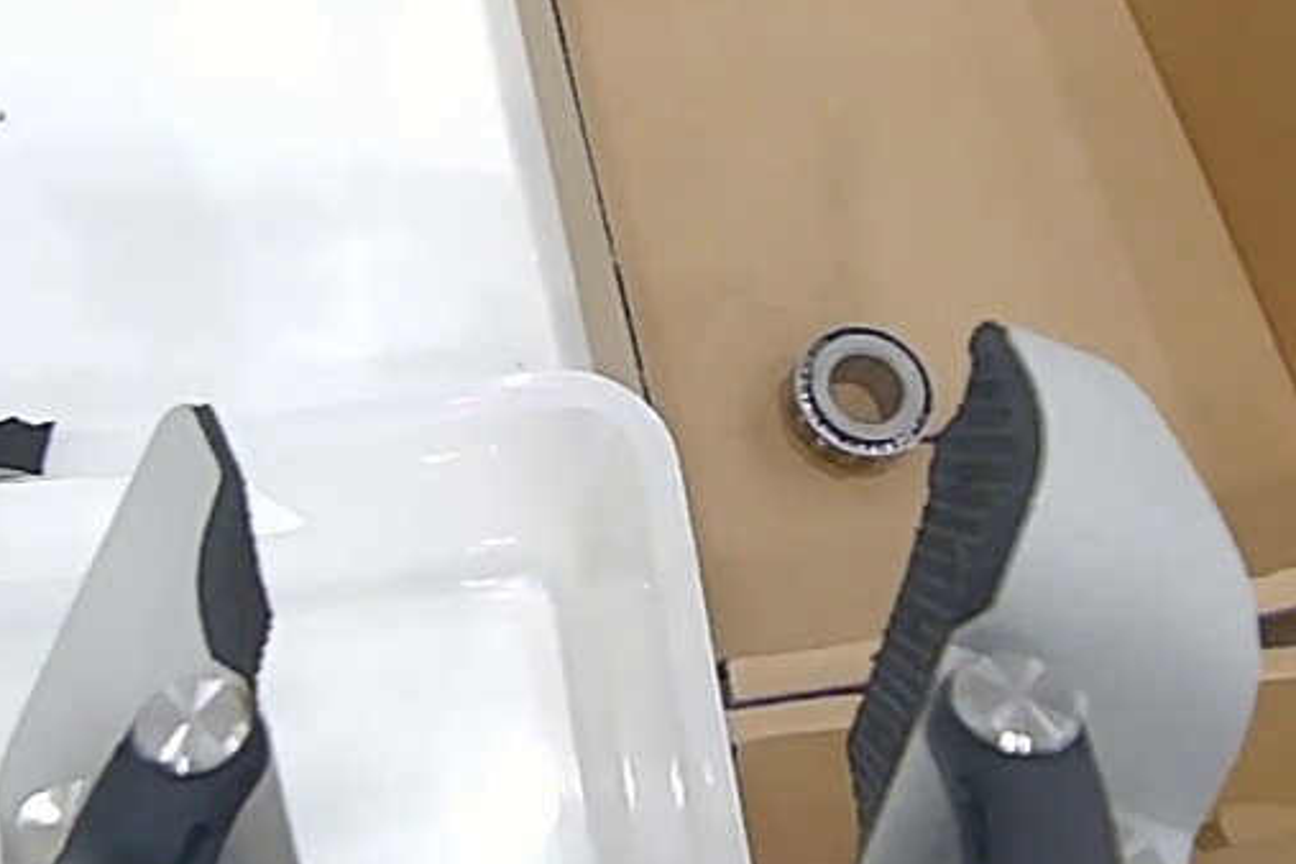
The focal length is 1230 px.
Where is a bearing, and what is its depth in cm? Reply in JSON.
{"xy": [857, 384], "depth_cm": 33.6}
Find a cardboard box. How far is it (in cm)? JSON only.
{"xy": [962, 39], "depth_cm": 38.4}
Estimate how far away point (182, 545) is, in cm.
10.2
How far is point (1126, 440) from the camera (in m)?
0.097
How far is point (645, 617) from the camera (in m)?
0.233
